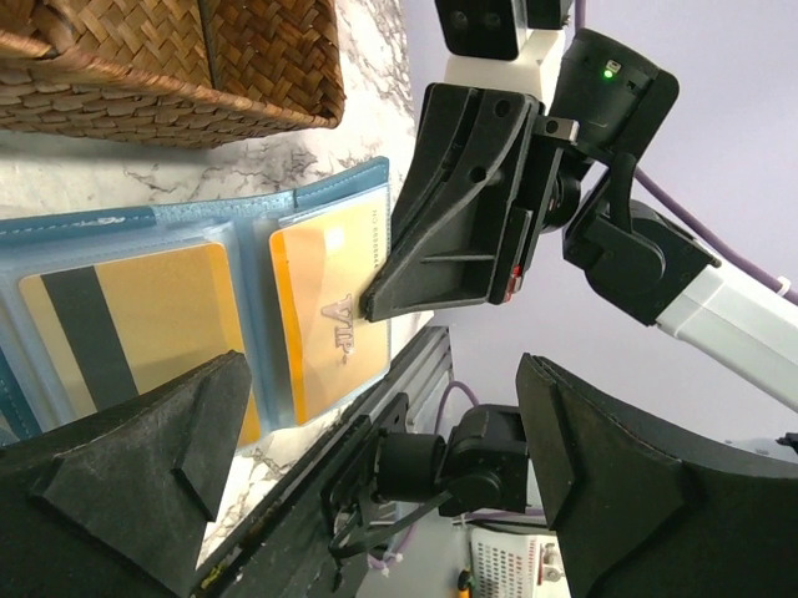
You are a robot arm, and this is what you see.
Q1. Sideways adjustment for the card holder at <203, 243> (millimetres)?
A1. 53 mm left, approximately.

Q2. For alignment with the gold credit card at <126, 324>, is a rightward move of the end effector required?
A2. no

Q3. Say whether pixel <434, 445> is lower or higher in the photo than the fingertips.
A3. Pixel <434, 445> is lower in the photo.

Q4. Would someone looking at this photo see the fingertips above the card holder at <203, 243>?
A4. No.

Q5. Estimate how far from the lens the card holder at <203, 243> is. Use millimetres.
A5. I'd say 147 mm.

